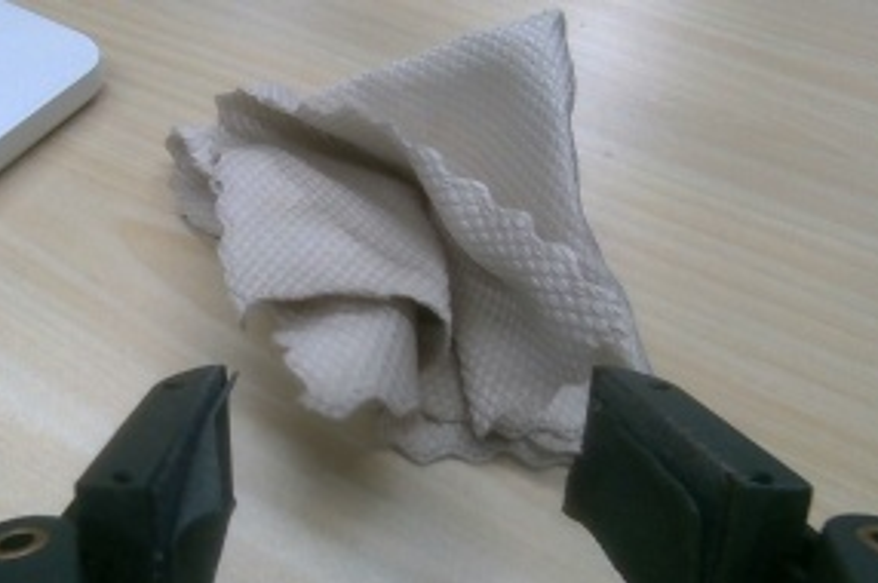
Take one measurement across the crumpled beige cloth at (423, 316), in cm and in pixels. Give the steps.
Real size: about 9.2 cm
Edges: (361, 77), (461, 457)
Size in the image = sqrt((461 - 361)^2 + (457 - 77)^2) = 393 px
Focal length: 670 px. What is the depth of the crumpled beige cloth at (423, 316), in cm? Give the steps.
Depth = focal length * real size / size in the image = 670 * 9.2 / 393 = 15.7 cm
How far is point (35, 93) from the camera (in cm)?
20.2
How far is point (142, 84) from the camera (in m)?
0.235
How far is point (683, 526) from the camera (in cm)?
7.3
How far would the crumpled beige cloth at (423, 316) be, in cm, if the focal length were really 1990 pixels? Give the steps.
Depth = focal length * real size / size in the image = 1990 * 9.2 / 393 = 46.6 cm
